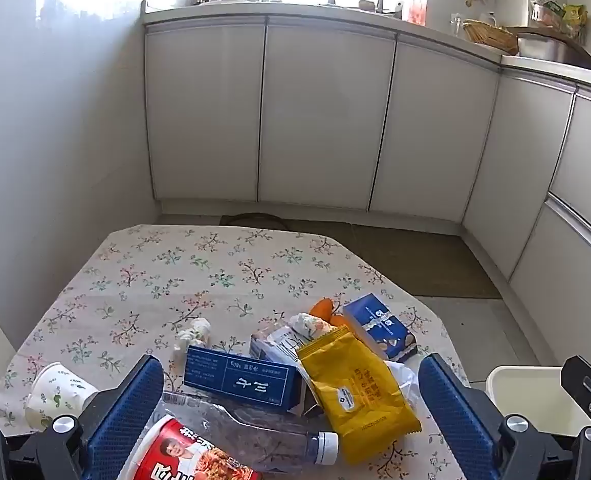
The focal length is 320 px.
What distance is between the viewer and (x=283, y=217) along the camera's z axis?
1167 mm

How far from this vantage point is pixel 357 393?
0.266m

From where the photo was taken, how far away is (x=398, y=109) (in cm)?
93.4

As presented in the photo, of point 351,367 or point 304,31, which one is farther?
point 304,31

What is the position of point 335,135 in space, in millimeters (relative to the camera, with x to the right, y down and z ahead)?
(129, -342, 990)

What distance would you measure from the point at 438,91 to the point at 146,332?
3.443 ft

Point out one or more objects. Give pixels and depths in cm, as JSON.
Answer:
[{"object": "flowered tablecloth", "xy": [201, 274], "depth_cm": 46.3}, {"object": "crumpled tissue", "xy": [195, 333], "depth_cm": 34.6}, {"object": "paper cup", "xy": [57, 395], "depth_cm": 21.8}, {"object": "yellow snack bag", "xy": [358, 397], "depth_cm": 26.3}, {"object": "blue box", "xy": [379, 328], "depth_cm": 38.0}, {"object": "blue carton", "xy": [241, 382], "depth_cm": 25.4}]

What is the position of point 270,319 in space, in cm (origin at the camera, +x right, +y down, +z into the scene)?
(-3.2, 10.4, 40.3)

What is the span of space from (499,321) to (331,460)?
828 mm

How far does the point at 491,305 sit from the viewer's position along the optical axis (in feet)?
2.819

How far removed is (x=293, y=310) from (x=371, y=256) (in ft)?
2.173

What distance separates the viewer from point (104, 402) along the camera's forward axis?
0.230 feet

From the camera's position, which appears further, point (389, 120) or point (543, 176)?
point (389, 120)

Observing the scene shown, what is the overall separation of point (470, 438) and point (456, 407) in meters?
0.012

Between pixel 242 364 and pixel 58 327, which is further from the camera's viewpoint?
pixel 58 327

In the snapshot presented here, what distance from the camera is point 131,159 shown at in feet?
2.922

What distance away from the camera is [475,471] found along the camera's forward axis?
0.187 ft

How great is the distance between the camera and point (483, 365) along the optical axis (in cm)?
65.8
